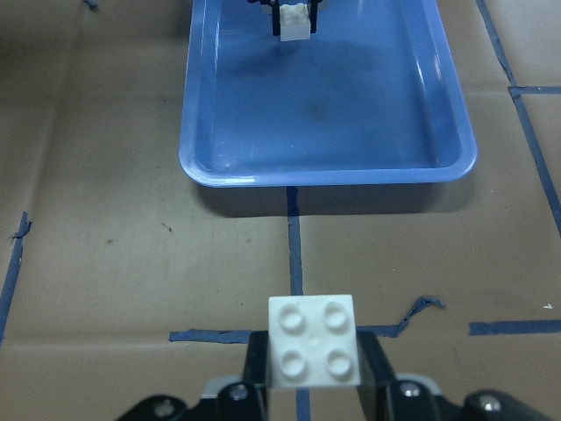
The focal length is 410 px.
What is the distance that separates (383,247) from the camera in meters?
0.349

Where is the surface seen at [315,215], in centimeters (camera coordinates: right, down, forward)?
(2.6, 0.7, 36.3)

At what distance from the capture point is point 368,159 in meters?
0.389

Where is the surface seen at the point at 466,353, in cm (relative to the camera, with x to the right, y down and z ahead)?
(13.9, 11.2, 31.1)

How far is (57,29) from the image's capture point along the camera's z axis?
1.560 ft

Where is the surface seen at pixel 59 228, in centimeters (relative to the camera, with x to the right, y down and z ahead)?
(-20.2, 1.8, 36.0)

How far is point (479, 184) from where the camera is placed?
37.6cm

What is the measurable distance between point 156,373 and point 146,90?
0.933 feet

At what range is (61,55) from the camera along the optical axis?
456 mm

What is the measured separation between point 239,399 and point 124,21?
0.495m

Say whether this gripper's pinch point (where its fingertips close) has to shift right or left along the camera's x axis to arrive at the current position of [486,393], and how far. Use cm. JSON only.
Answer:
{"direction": "right", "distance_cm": 4.3}

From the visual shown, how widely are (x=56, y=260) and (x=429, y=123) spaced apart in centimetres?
36.9

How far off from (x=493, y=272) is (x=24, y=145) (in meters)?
0.454

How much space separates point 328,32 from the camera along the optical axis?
1.535 feet

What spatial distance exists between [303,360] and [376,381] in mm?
28

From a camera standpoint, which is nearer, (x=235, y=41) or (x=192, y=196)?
(x=192, y=196)

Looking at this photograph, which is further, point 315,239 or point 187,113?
point 187,113

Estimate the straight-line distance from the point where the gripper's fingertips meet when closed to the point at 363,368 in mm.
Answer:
35

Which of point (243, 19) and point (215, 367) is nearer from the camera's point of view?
point (215, 367)

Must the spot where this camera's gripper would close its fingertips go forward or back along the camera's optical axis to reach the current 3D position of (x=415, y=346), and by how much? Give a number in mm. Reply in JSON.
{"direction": "forward", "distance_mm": 154}

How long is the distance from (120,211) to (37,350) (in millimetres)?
128

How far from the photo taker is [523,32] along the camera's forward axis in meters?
0.464

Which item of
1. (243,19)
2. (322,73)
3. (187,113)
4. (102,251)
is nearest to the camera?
(102,251)

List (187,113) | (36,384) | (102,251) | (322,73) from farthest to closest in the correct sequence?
(322,73)
(187,113)
(102,251)
(36,384)

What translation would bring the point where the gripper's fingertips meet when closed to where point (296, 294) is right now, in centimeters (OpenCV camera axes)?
(-0.2, 1.1, 17.2)

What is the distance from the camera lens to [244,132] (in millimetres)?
404

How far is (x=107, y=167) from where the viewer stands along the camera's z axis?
38.9cm
